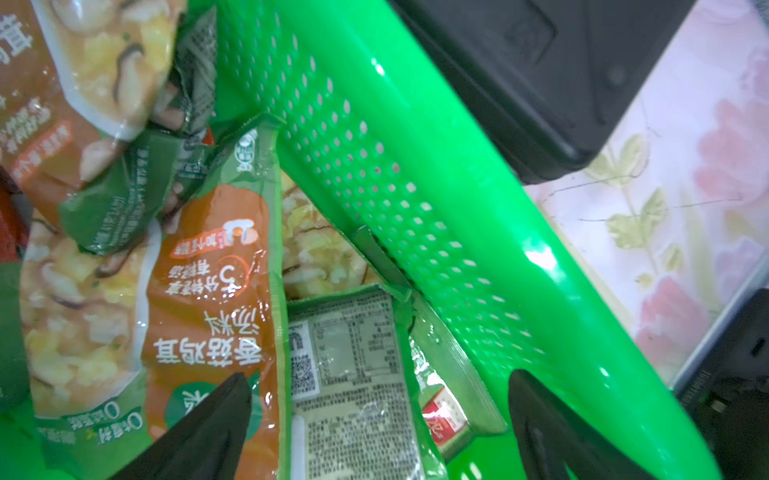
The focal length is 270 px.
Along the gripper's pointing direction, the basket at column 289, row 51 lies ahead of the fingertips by 35 mm.
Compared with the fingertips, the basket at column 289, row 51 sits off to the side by 27 mm to the left.
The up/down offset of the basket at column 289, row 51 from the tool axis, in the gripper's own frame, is 98 mm up.
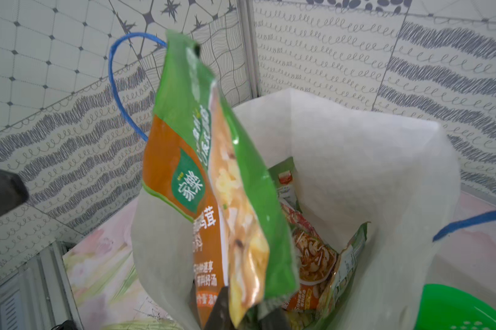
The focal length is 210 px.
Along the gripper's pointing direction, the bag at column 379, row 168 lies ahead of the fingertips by 170 mm.
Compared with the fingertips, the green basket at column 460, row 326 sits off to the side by 281 mm to the right.
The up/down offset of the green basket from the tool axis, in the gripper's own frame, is 191 mm down.
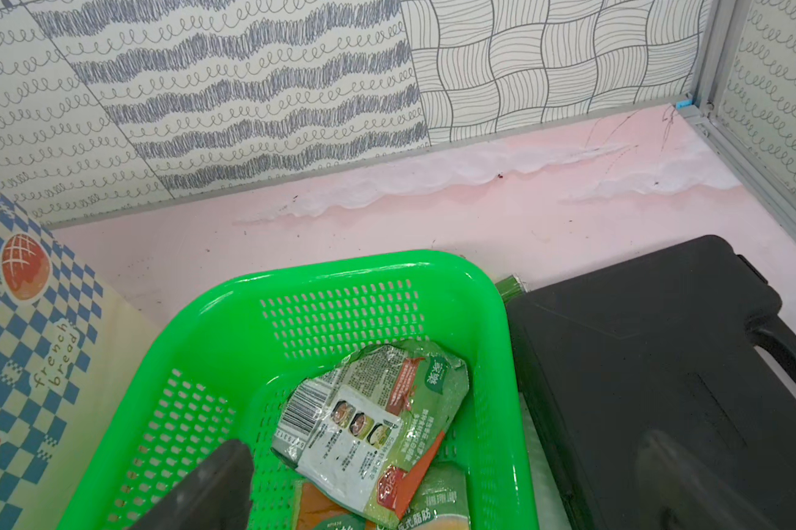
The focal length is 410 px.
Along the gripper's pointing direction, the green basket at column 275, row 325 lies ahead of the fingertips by 215 mm.
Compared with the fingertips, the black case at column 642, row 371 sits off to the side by 130 mm to the right.
